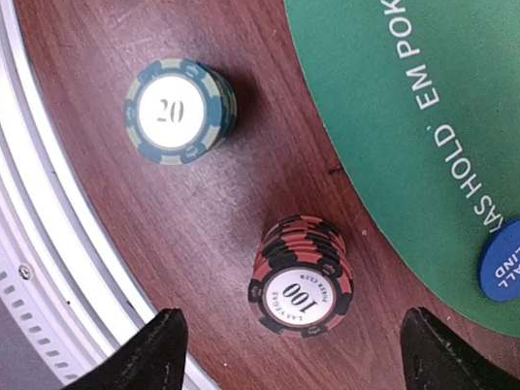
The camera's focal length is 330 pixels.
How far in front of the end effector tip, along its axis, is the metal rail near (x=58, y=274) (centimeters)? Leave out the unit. 5.1
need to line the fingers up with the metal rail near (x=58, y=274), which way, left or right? left
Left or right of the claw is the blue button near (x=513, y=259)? right
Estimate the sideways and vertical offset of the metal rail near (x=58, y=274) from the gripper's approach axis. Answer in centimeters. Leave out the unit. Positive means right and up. -14.0, -4.1
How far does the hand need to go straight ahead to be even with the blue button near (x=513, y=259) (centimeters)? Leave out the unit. 4.5
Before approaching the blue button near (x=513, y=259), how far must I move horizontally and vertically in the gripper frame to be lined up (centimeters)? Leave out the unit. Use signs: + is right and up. 11.8, -2.1
